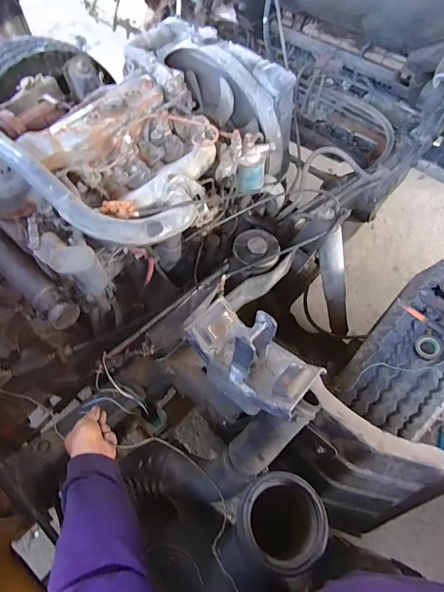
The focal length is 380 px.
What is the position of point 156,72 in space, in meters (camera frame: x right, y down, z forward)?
(-0.163, -0.555, 0.942)

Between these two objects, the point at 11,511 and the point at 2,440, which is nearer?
the point at 11,511

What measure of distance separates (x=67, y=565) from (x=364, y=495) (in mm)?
538

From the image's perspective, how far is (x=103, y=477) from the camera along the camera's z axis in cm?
52.4

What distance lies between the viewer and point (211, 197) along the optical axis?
1009 millimetres

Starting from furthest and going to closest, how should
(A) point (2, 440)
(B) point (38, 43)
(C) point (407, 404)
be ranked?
(B) point (38, 43) → (A) point (2, 440) → (C) point (407, 404)

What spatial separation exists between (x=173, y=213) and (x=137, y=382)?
0.38m

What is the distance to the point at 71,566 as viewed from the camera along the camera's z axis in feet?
1.26

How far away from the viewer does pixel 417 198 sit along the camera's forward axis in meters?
1.83

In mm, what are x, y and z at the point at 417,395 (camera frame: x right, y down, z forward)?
(391, 200, 751)

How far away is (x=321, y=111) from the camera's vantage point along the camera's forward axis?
1.47m

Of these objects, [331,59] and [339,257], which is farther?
[331,59]

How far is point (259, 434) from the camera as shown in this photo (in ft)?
2.13

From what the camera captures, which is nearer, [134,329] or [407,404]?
[407,404]

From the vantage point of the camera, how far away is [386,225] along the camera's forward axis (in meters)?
1.78

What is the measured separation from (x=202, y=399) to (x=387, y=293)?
1128 millimetres

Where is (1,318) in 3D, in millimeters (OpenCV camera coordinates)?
(-545, 56, 923)

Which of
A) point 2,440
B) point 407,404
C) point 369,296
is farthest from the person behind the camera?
point 369,296

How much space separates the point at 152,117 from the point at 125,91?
0.11 meters

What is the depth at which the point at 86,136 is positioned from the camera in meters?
0.84

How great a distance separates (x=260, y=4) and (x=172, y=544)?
5.079ft

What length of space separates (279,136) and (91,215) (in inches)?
23.58

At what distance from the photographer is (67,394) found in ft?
3.22
